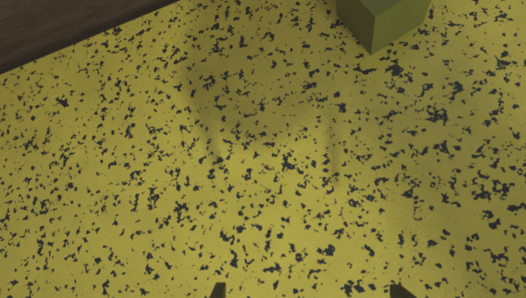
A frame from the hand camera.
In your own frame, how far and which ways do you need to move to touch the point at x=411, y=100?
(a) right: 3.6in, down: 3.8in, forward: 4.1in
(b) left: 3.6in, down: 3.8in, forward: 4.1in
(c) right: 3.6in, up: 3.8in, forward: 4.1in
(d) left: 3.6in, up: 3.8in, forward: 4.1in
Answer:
c
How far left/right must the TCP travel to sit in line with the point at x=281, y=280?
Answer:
Left: 0.2in.
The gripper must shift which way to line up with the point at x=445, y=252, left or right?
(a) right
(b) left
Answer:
a
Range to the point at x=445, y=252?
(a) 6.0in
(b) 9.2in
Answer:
b
